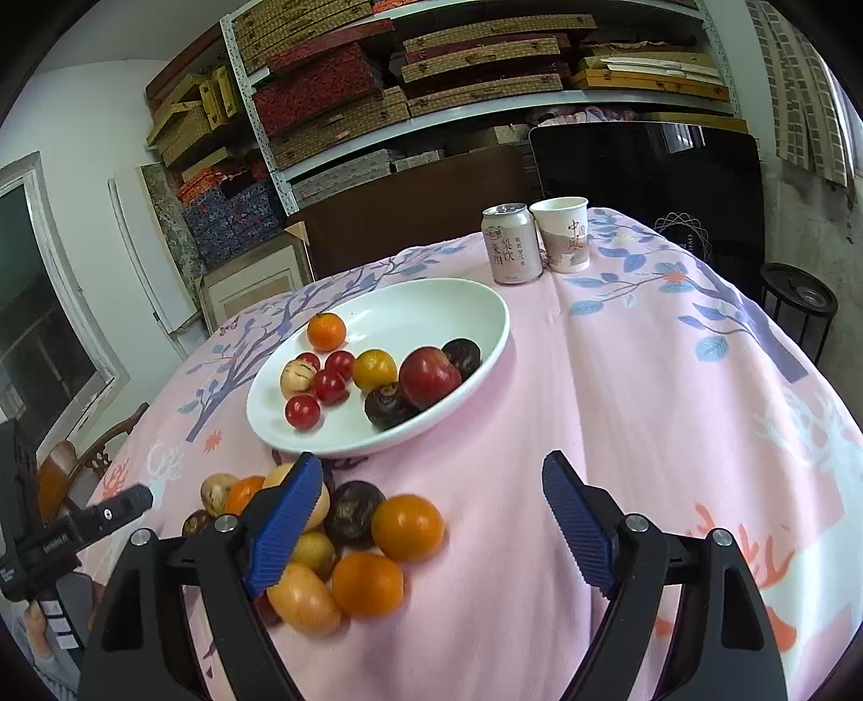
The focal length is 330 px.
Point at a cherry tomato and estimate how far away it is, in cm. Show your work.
Pixel: (303, 412)
Edges: (303, 394), (303, 430)
Span in the image = 430 - 394 = 36 px
Actual span ~ 2.9 cm
Depth = focal length * actual span / span in the image = 330 * 2.9 / 36 = 26.6 cm
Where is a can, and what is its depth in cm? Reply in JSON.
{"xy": [507, 225], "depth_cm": 34.3}
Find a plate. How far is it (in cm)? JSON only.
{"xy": [403, 317], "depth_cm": 38.0}
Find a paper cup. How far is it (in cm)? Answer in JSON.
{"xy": [561, 217], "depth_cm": 32.8}
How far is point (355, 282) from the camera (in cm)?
53.8
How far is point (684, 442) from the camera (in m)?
0.151
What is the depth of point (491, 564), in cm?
14.8
